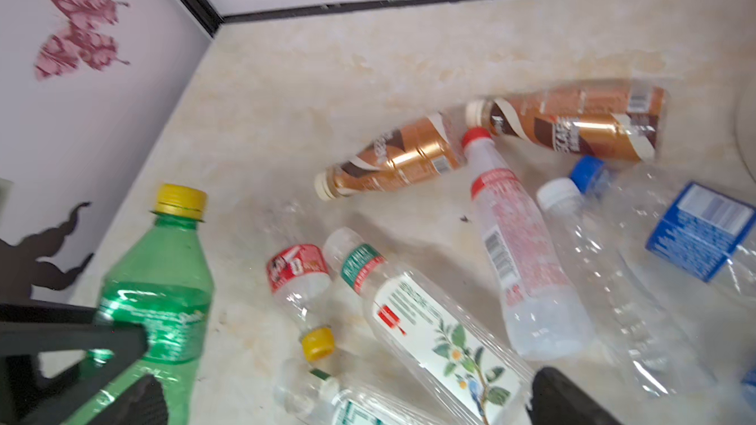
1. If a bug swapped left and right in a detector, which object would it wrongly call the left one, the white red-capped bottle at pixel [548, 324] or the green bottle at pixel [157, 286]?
The white red-capped bottle
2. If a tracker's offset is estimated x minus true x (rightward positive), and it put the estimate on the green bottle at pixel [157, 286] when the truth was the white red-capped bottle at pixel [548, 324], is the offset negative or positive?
Negative
